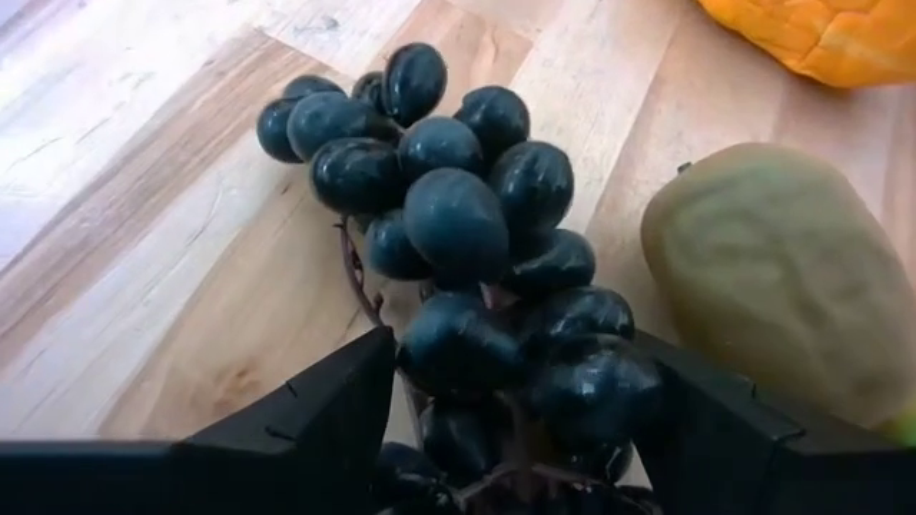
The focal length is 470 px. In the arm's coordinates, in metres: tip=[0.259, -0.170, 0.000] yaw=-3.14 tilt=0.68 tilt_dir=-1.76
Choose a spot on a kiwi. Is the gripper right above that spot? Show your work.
Kiwi: pixel (773, 281)
Going straight down, the gripper lands at: (504, 342)
Error right in the picture ≈ 0.052 m
Error up in the picture ≈ 0.010 m
Picture right, in the arm's axes = (cos(yaw), sin(yaw)) = (cos(-3.14), sin(-3.14)) = (-1.000, -0.002)
Picture up, in the arm's axes = (-sin(yaw), cos(yaw)) = (0.002, -1.000)
Move = error right * picture right + error up * picture up = 0.052 * (-1.000, -0.002) + 0.010 * (0.002, -1.000) = (-0.052, -0.010) m
Goal = tip + move = (0.259, -0.170) + (-0.052, -0.010) = (0.207, -0.180) m
Length of the move = sqrt((-0.052)^2 + (-0.010)^2) = 0.053 m
Lined up (within 0.02 m)? 0.053 >= 0.02, so no
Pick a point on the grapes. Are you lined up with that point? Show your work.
Grapes: pixel (458, 215)
Going straight down, the gripper lands at: (504, 342)
Error right in the picture ≈ -0.015 m
Error up in the picture ≈ 0.019 m
Picture right, in the arm's axes = (cos(yaw), sin(yaw)) = (cos(-3.14), sin(-3.14)) = (-1.000, -0.002)
Picture up, in the arm's axes = (-sin(yaw), cos(yaw)) = (0.002, -1.000)
Move = error right * picture right + error up * picture up = -0.015 * (-1.000, -0.002) + 0.019 * (0.002, -1.000) = (0.015, -0.019) m
Goal = tip + move = (0.259, -0.170) + (0.015, -0.019) = (0.274, -0.189) m
Length of the move = sqrt(0.015^2 + (-0.019)^2) = 0.024 m
Lined up (within 0.02 m)? 0.024 >= 0.02, so no
